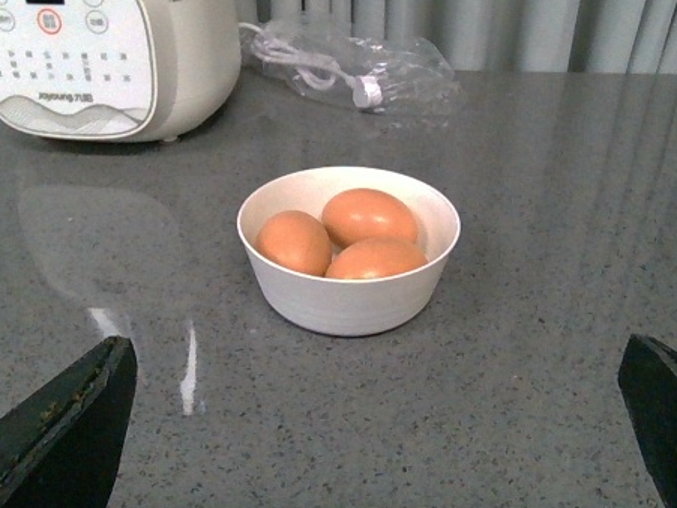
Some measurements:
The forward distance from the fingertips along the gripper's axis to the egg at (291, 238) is 0.192 meters.
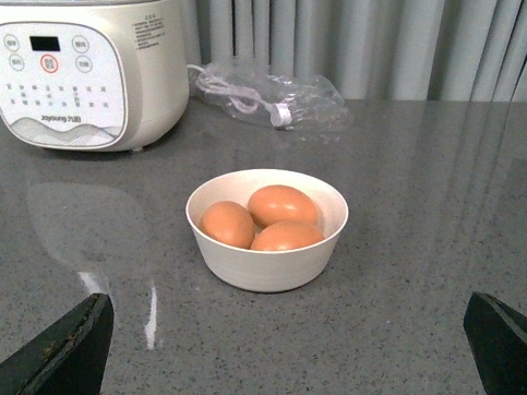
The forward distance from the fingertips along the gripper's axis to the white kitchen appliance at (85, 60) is 0.370 meters.
